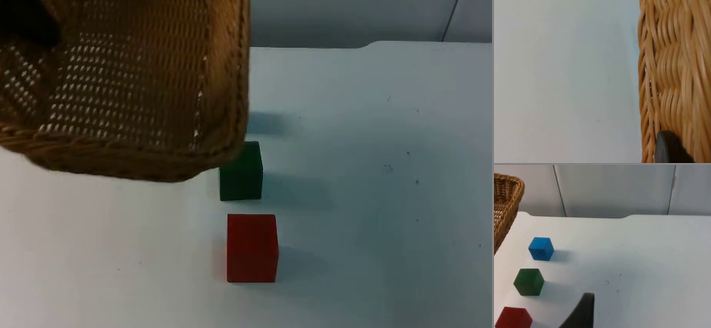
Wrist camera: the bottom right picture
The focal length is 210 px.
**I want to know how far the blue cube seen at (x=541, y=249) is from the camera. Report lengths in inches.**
Its depth is about 23.3 inches.

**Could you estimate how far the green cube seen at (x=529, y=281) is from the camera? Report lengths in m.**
Roughly 0.504 metres.

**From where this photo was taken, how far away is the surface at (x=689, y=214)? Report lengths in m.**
Depth: 0.798 metres.

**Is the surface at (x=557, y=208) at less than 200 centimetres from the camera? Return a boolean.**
true

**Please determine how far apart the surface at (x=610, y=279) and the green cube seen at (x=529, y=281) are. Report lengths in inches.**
The distance is about 8.0 inches.

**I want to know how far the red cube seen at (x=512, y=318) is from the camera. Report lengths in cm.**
Estimated at 43.4 centimetres.

